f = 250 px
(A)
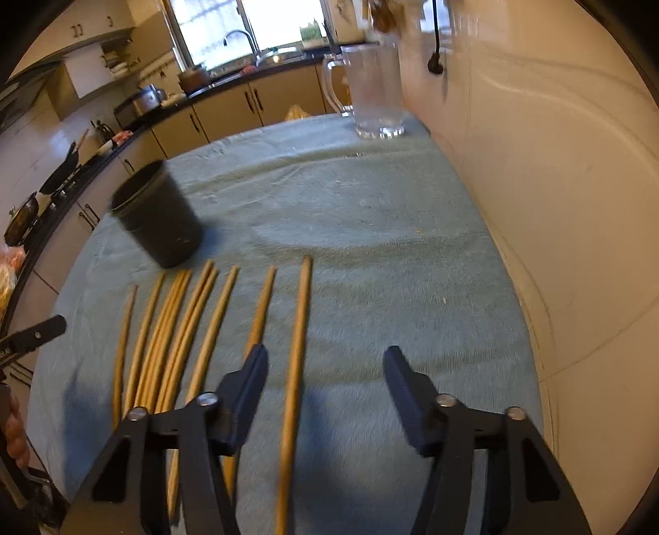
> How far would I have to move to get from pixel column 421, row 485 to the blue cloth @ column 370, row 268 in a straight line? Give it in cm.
Roughly 16.2 centimetres.
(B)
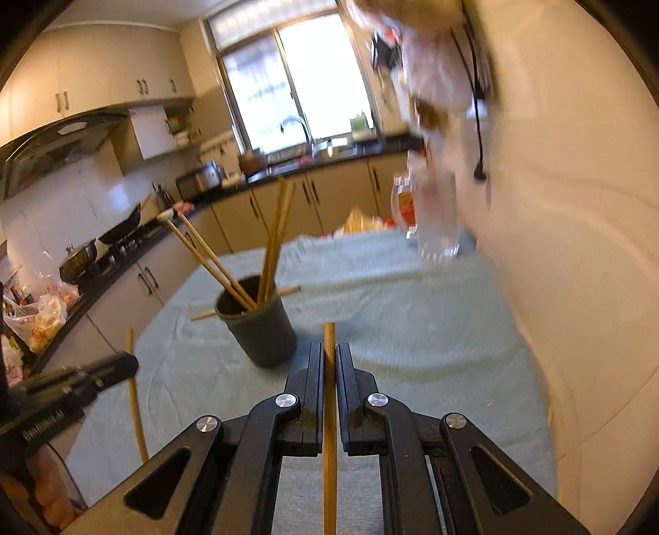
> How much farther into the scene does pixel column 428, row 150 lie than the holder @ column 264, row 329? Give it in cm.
Roughly 78.8 centimetres.
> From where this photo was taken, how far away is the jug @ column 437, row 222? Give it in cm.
Roughly 38.9 centimetres.
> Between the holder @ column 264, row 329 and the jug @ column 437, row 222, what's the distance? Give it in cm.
Roughly 32.1 centimetres.
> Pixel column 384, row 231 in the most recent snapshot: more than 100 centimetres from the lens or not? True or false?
False.
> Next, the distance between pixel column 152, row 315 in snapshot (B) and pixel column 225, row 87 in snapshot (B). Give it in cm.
Roughly 189.9 centimetres.
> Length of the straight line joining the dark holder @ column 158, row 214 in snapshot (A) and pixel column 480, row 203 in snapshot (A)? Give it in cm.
Roughly 50.7 centimetres.
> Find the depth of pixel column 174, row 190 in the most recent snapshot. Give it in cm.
Roughly 181.6 centimetres.
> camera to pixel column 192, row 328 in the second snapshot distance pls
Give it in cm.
Roughly 43.4 centimetres.
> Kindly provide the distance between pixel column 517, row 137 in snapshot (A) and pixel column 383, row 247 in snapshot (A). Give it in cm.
Roughly 27.7 centimetres.
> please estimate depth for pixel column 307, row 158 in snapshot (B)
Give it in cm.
Roughly 154.5 centimetres.
